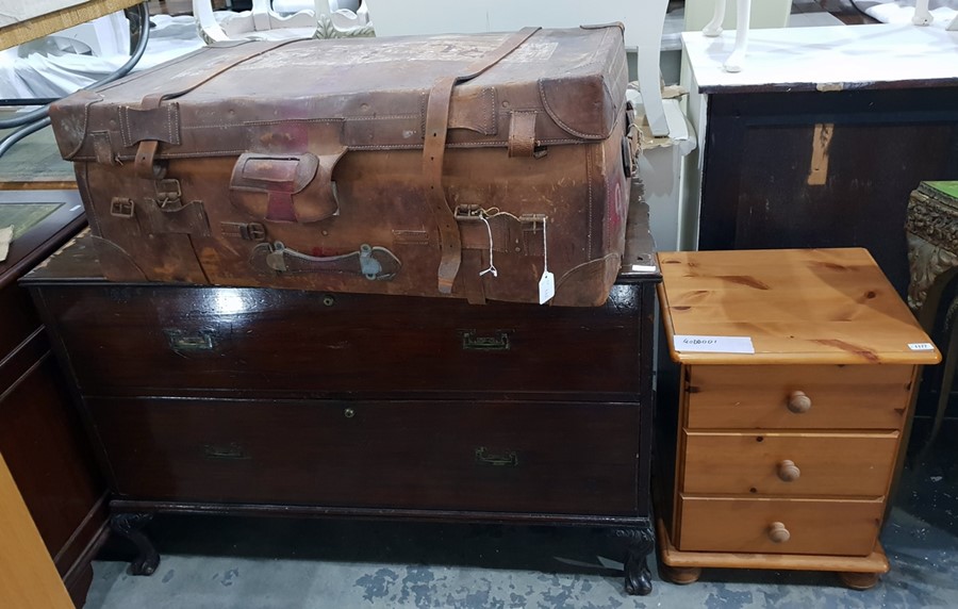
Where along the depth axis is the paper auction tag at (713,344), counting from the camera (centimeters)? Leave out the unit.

195.9

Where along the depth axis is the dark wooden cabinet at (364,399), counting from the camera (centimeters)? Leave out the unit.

206.5

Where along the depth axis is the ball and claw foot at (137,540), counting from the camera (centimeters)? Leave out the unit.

228.7

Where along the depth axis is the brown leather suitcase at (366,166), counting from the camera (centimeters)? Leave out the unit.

178.5

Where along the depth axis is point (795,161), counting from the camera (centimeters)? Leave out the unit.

218.7

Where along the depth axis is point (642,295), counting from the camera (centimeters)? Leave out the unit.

189.1

